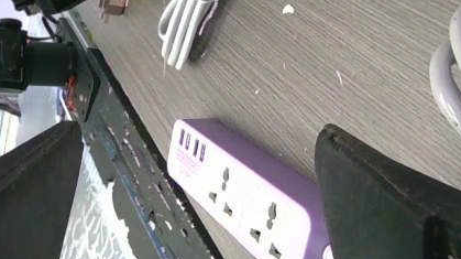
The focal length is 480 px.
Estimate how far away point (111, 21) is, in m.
0.585
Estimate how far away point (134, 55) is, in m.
0.522
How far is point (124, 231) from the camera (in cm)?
51.3
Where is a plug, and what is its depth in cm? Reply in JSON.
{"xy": [253, 193], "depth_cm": 29.2}
